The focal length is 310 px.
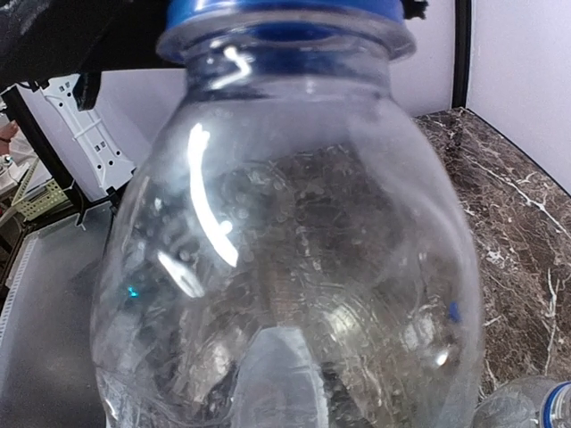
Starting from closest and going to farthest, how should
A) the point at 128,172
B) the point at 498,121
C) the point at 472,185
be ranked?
1. the point at 128,172
2. the point at 472,185
3. the point at 498,121

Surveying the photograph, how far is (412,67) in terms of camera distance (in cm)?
60.3

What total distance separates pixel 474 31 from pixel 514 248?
0.518m

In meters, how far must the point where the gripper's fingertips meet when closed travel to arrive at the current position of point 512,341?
0.356

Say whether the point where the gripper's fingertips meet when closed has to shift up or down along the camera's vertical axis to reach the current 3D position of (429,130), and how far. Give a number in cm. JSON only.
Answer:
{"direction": "up", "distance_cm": 23.7}

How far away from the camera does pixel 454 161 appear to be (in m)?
0.514

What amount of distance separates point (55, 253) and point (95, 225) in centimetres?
12.5

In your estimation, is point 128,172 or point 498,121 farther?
point 498,121

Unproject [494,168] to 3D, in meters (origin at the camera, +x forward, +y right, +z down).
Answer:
(0.478, 0.414, -0.089)

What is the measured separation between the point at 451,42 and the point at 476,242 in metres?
0.508

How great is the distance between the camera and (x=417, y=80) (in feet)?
2.054

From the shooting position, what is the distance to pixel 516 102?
492 millimetres

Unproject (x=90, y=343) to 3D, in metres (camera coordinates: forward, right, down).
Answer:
(0.399, -0.300, 0.207)

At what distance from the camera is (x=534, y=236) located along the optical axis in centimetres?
36.0

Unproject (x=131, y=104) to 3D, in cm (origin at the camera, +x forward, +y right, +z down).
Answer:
(55.3, -29.9, -22.6)

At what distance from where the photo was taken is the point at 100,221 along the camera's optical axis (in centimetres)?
61.9

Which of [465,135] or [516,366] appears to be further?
[465,135]

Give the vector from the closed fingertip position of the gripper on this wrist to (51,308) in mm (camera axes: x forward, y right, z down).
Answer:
(374, -443, 131)

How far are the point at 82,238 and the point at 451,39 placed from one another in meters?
0.974

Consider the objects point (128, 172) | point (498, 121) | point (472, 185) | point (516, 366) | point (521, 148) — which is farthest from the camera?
point (498, 121)

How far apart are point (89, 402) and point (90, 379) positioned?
0.037 m

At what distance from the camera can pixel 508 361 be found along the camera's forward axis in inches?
10.28

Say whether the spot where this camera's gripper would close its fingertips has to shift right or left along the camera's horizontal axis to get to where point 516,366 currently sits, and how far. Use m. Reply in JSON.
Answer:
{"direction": "right", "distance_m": 0.281}

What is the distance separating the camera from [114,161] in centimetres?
39.4

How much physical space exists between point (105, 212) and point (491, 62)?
95.5 centimetres

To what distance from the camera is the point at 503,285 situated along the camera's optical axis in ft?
1.079

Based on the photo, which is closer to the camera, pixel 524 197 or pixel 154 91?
pixel 524 197
